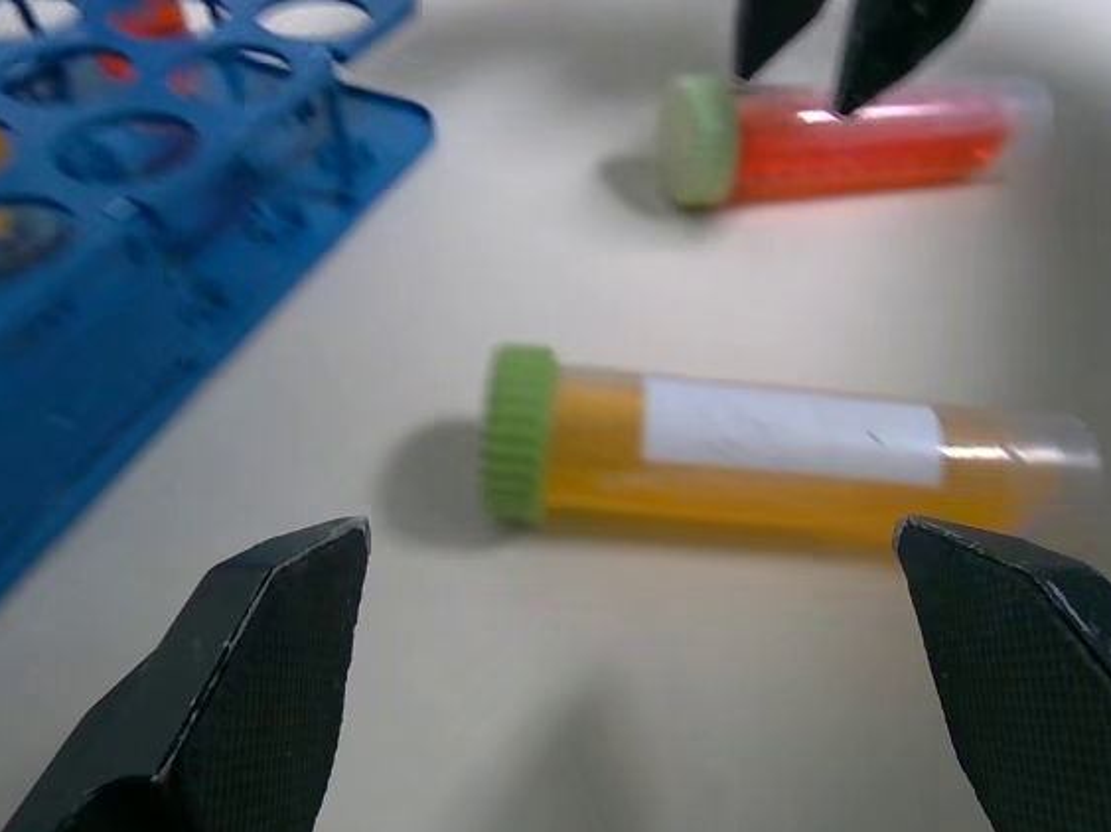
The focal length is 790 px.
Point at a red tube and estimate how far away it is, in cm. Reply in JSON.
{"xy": [849, 140], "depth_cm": 21.7}
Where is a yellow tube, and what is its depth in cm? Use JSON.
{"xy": [778, 456], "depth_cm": 14.5}
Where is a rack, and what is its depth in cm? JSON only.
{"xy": [109, 275], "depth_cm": 15.1}
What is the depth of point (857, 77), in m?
0.20
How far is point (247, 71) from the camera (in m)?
0.19
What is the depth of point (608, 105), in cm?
25.4
